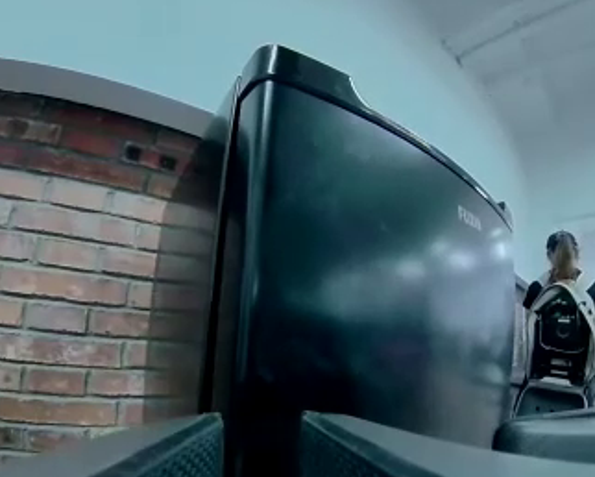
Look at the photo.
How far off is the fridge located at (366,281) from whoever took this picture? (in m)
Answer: About 0.155 meters.
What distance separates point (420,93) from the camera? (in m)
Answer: About 1.132 meters.
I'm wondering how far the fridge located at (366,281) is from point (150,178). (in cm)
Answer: About 53.7 centimeters.
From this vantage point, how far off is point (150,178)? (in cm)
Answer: About 53.7 centimeters.
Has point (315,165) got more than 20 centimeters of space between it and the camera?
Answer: No.
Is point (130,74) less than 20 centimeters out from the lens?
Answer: No.
